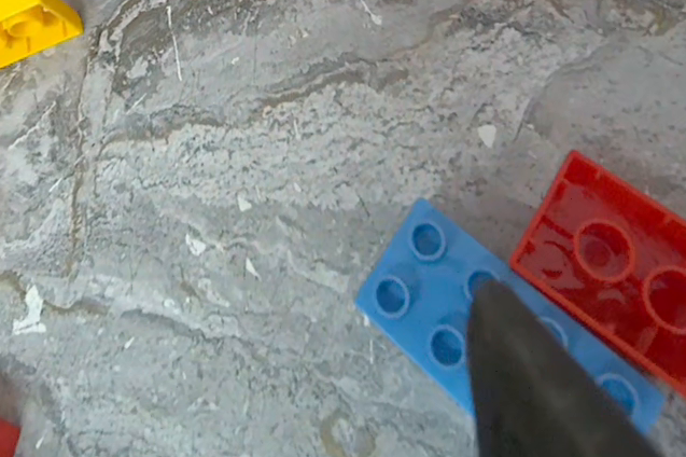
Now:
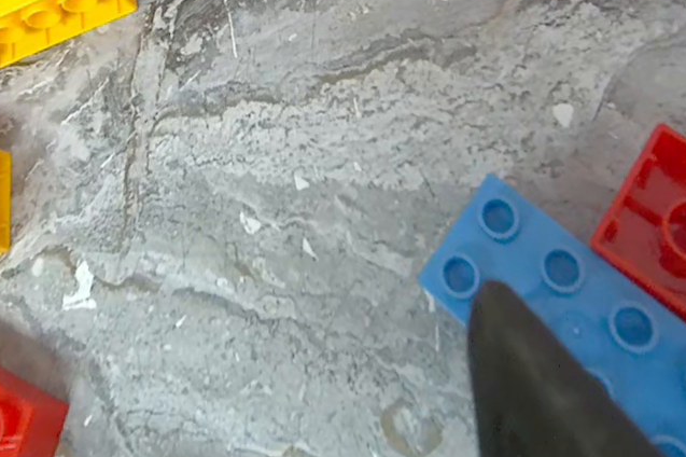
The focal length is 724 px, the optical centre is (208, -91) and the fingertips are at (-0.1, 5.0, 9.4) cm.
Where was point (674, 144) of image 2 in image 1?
[584, 168]
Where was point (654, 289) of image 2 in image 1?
[564, 304]
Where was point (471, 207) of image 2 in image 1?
[402, 230]
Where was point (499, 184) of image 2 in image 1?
[427, 208]
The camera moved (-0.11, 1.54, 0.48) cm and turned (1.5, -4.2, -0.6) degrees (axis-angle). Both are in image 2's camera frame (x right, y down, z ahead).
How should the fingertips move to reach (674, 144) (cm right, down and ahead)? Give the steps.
Match in image 1: (584, 168)
Lens distortion: small
Corrected for the turn = (584, 168) rotated by (-1.5, 4.2, 0.6) degrees = (655, 206)
Disparity in y = 206 − 144 = 62 px
Pixels from centre = 206 − (-91) = 297 px
Depth = (focal length × move down − pixels from centre × move ahead) / disparity = (724 × 1.54 − 297 × 0.48) / 62 = (1114.96 − 142.56) / 62 = 972.4 / 62 = 15.7 cm
Right of the camera ≈ 10.2 cm
Down from the camera ≈ 4.8 cm
From the fingertips = (right, down, depth) − fingertips = (10.2, 4.8, 15.7) − (-0.1, 5.0, 9.4) = (10.3, -0.2, 6.3) cm
Between the fingers? no
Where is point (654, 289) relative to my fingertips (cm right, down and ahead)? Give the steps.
Match in image 1: (564, 304)
Lens distortion: small
Corrected for the turn = (564, 304) rotated by (-1.5, 4.2, 0.6) degrees = (634, 350)
Disparity in y = 350 − 289 = 61 px
Pixels from centre = 350 − (-91) = 441 px
Depth = (focal length × move down − pixels from centre × move ahead) / disparity = (724 × 1.54 − 441 × 0.48) / 61 = (1114.96 − 211.68) / 61 = 903.28 / 61 = 14.8 cm
Right of the camera ≈ 9.2 cm
Down from the camera ≈ 7.3 cm
From the fingertips = (right, down, depth) − fingertips = (9.2, 7.3, 14.8) − (-0.1, 5.0, 9.4) = (9.3, 2.3, 5.4) cm
Between the fingers? no
